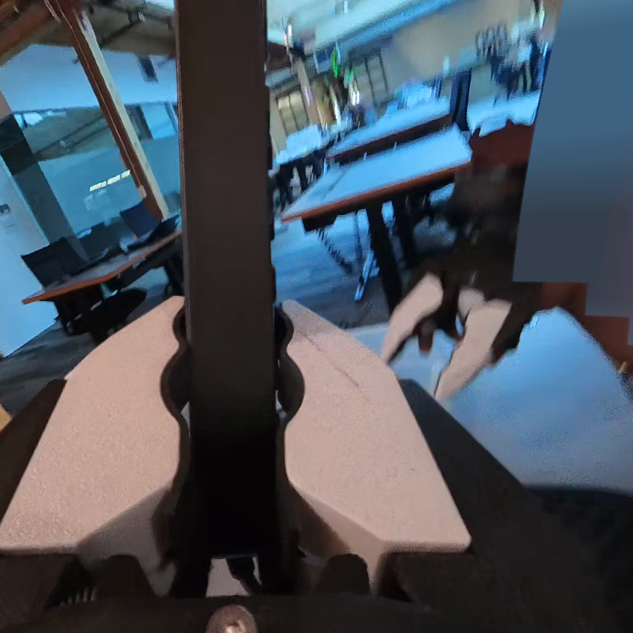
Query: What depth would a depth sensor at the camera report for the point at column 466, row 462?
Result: 3.1 inches
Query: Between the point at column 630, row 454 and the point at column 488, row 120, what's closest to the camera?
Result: the point at column 630, row 454
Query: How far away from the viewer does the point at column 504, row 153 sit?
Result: 77.9 inches
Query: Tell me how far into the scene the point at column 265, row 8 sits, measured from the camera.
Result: 4.0 inches
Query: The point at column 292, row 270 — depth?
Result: 152.9 inches
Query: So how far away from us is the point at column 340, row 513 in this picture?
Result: 2.6 inches
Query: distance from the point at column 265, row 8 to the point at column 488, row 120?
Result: 90.4 inches
